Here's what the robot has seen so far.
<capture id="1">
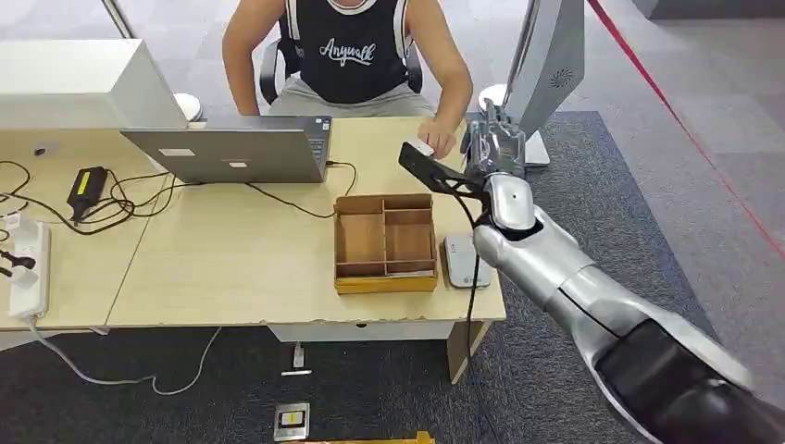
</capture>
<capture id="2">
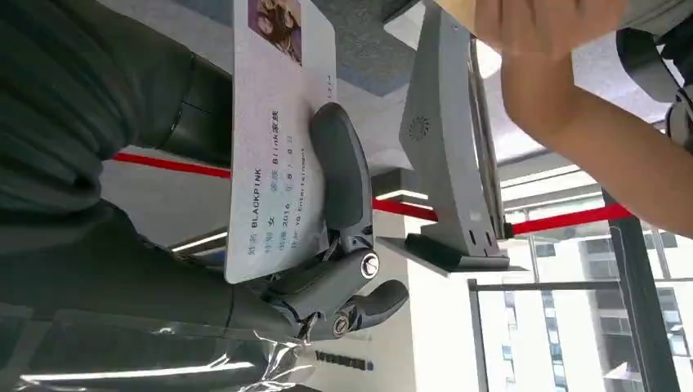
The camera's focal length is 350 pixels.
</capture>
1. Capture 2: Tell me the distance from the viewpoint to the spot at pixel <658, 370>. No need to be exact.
Estimated at 2.4 meters.
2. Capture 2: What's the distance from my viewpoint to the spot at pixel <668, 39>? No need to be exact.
Roughly 0.7 meters.
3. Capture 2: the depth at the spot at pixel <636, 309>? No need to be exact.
Approximately 2.5 meters.
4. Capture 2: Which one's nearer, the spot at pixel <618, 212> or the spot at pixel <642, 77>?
Should be the spot at pixel <642, 77>.
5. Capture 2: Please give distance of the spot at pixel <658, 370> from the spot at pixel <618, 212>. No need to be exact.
Somewhere around 2.1 meters.
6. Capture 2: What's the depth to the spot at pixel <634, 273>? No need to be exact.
About 2.6 meters.
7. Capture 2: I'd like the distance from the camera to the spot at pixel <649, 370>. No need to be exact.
Depth: 2.4 meters.
